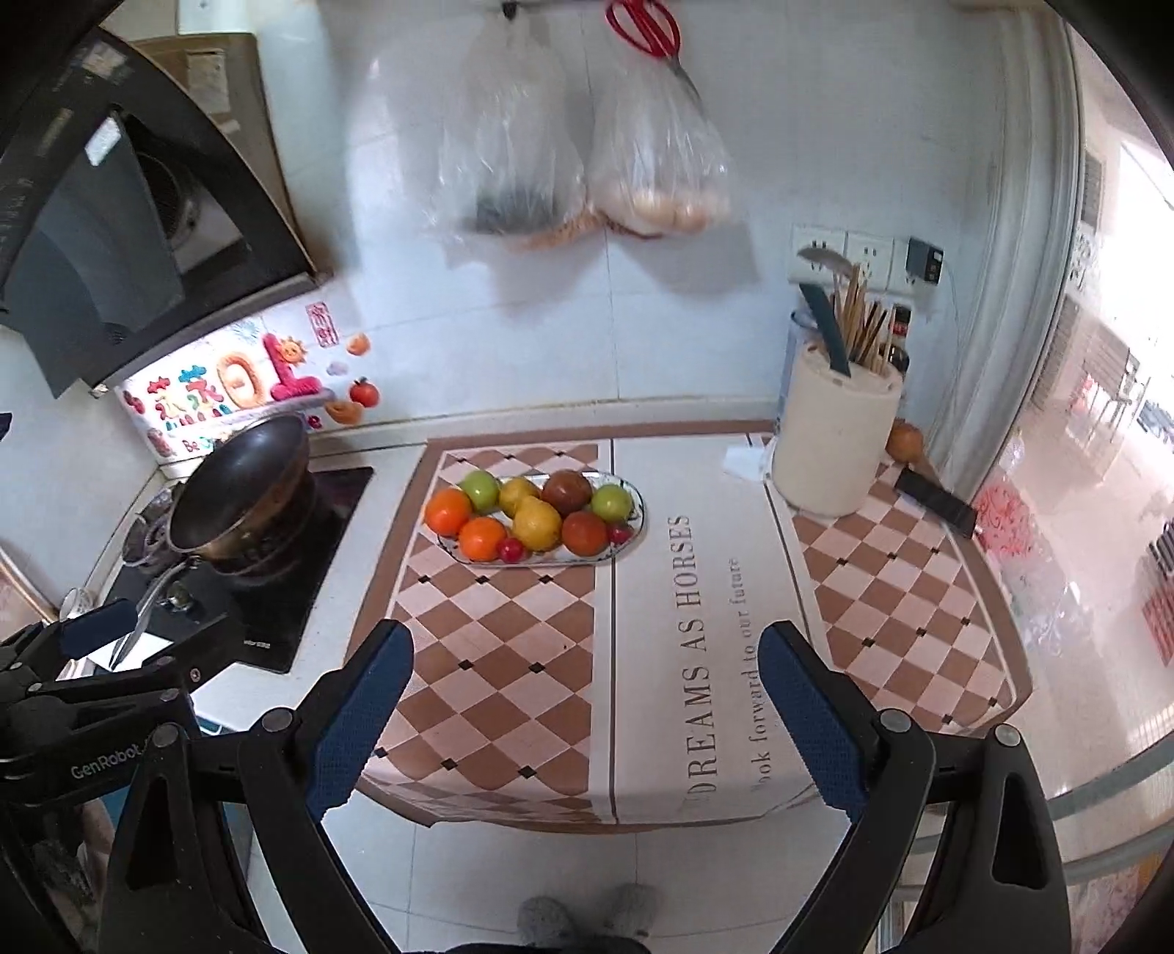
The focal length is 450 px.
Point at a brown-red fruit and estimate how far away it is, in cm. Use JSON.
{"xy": [568, 492], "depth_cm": 58.1}
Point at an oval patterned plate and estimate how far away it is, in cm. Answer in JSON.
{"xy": [637, 522], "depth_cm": 58.0}
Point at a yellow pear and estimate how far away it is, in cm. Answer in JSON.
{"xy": [537, 522], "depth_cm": 55.0}
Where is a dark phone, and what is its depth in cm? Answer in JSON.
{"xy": [935, 503], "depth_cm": 55.3}
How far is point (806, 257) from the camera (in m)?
0.455
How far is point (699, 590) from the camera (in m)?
0.525
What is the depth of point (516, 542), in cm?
54.9
